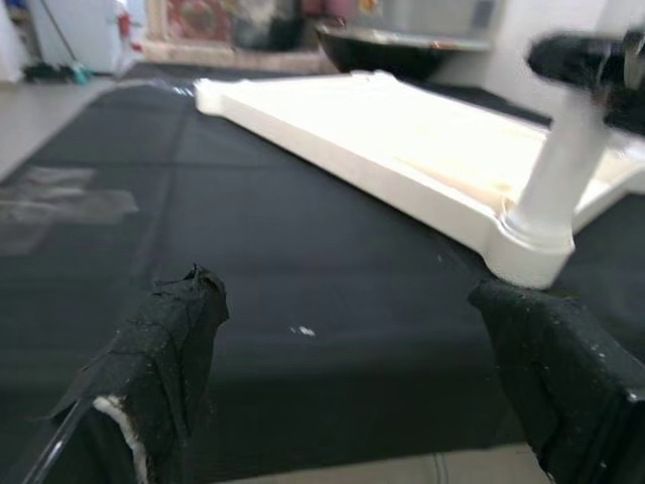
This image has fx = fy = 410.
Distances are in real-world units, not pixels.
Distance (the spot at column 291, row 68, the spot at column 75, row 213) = 0.96 m
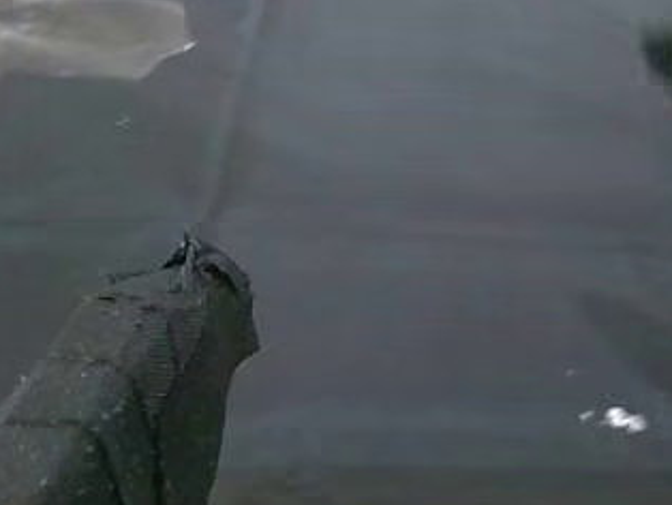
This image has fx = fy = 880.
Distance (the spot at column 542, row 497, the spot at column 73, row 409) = 0.13 m
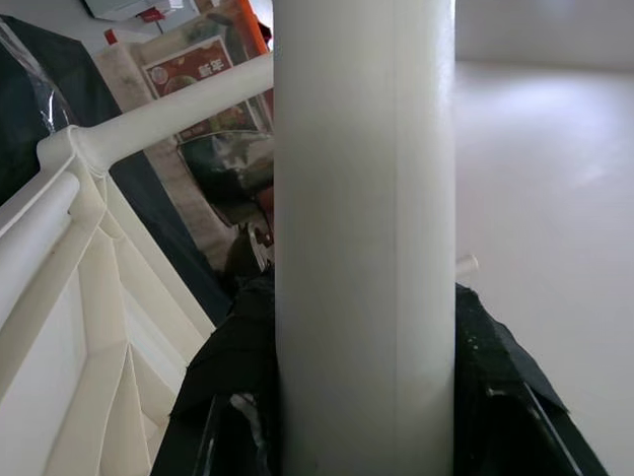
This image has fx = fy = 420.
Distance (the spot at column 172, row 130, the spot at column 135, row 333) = 0.20 m
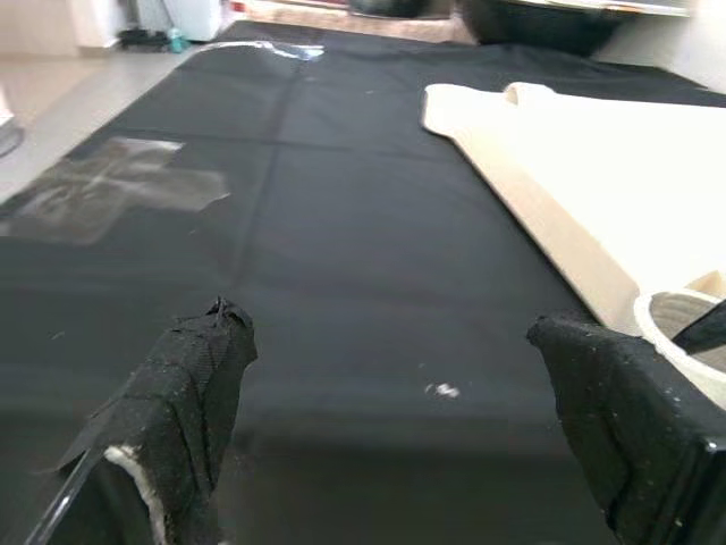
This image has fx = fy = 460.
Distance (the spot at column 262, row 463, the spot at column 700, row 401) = 0.14 m
